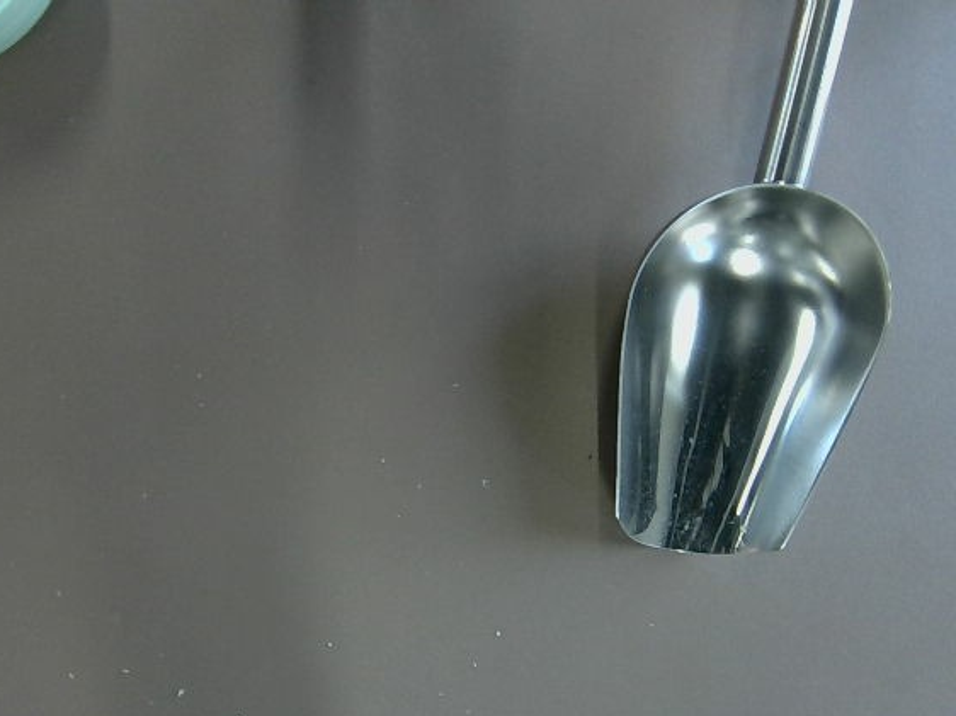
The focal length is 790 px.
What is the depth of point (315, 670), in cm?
32.9
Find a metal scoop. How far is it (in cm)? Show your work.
Location: (757, 306)
Edge pixels: (662, 233), (882, 332)
Size in pixels = sqrt((882 - 662)**2 + (332 - 233)**2) = 241 px
True size ~ 9.4 cm
Depth = focal length * true size / size in pixels = 790 * 9.4 / 241 = 30.8 cm
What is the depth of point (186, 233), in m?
0.32
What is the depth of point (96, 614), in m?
0.33
